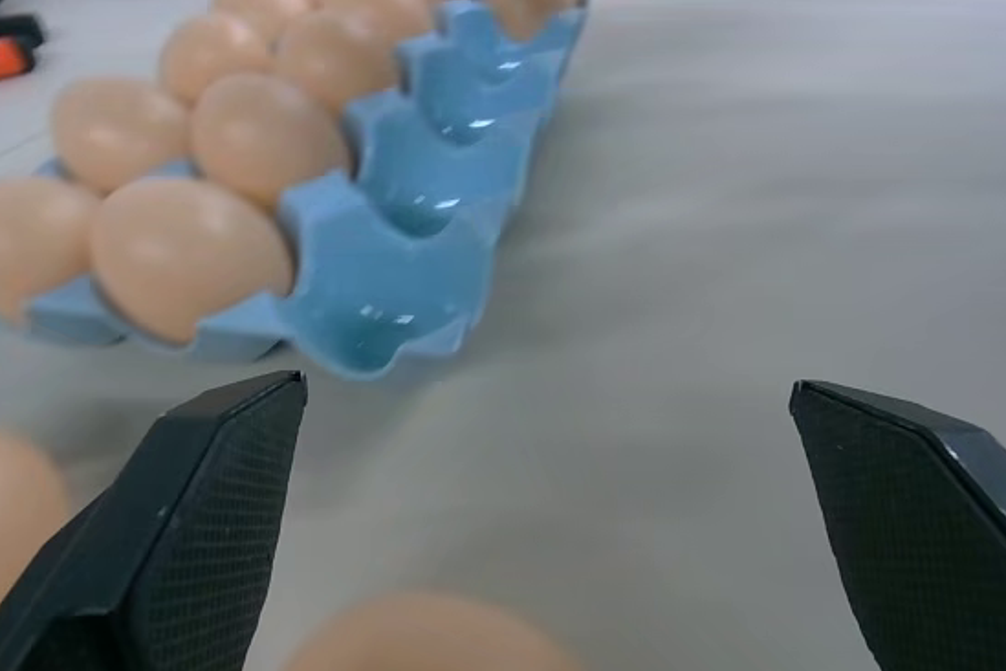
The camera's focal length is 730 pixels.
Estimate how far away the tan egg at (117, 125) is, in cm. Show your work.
Real size ≈ 3.6 cm
Edges: (58, 152), (175, 99)
Apparent size = √((175 − 58)² + (152 − 99)²) = 128 px
Depth = focal length × real size ÷ apparent size = 730 × 3.6 ÷ 128 = 20.5 cm
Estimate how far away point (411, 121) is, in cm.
21.8
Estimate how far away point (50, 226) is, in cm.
17.0
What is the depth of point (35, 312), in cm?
16.8
